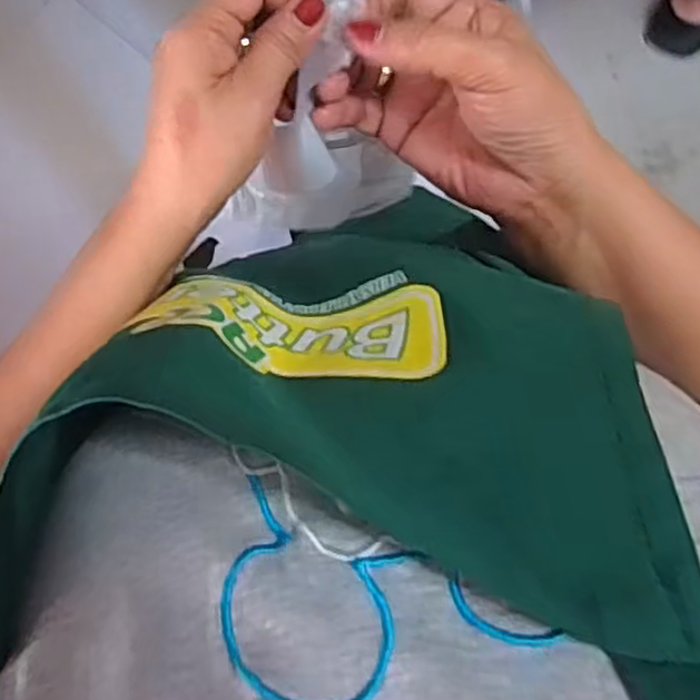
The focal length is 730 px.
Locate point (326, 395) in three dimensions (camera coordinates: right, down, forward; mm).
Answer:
(-10, 11, 242)

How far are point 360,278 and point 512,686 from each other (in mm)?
145

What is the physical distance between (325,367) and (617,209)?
13.6cm

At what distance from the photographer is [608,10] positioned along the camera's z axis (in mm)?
1131

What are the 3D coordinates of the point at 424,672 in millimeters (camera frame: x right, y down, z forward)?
(12, 66, 195)

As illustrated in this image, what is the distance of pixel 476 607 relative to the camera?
0.208 meters

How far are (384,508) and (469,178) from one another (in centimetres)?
15.6

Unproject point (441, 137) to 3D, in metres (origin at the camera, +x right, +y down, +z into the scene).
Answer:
(0.038, -0.095, 0.322)

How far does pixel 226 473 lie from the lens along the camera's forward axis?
0.226m

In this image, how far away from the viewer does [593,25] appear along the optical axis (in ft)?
3.753

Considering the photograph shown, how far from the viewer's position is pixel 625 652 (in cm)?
19.4

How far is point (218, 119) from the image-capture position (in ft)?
0.893

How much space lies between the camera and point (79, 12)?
1082 mm

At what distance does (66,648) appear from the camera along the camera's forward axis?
0.209 metres

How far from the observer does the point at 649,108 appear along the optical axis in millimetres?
1167
